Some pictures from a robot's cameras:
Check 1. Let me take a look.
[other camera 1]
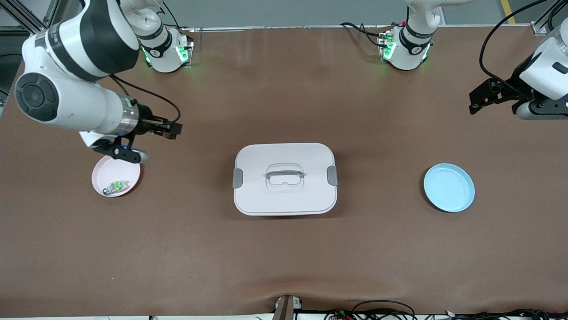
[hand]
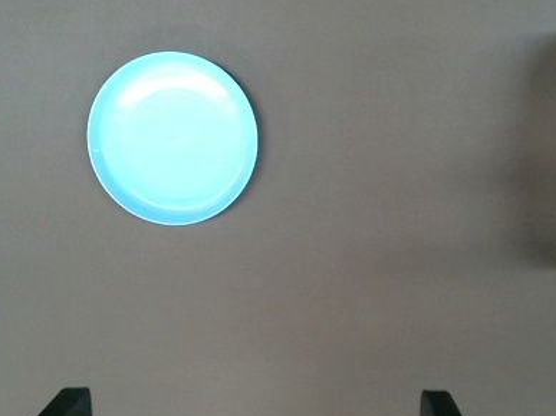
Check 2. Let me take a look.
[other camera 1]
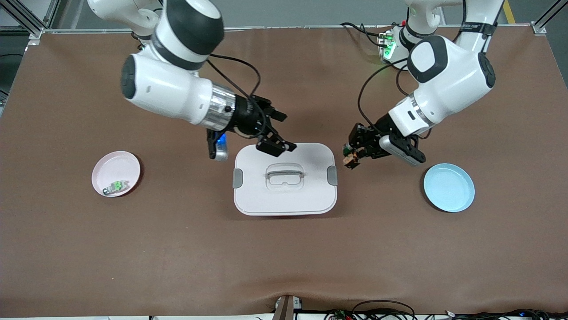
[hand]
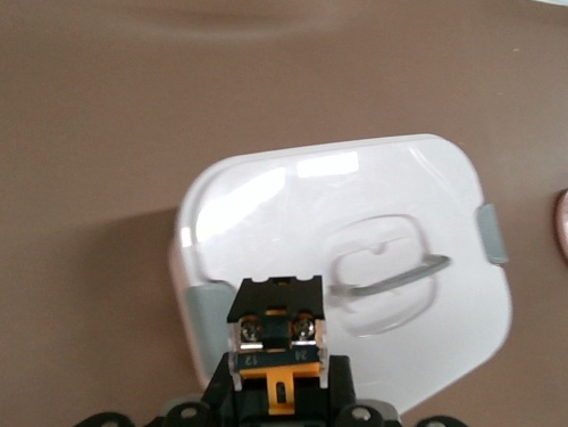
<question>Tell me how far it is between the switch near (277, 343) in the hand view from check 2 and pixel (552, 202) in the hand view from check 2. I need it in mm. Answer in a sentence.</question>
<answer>I'd say 814 millimetres.</answer>
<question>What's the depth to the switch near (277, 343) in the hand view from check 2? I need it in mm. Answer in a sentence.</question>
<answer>The depth is 129 millimetres.</answer>
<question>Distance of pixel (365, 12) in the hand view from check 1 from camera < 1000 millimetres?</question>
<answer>yes</answer>
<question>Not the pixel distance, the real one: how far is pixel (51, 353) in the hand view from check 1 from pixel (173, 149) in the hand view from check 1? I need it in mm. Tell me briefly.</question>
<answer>Approximately 291 millimetres.</answer>
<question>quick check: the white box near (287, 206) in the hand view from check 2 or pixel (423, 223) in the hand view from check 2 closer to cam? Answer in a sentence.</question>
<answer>Pretty sure it's the white box near (287, 206) in the hand view from check 2.</answer>
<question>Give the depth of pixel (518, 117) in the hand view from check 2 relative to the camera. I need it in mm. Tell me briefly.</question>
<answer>Roughly 769 millimetres.</answer>
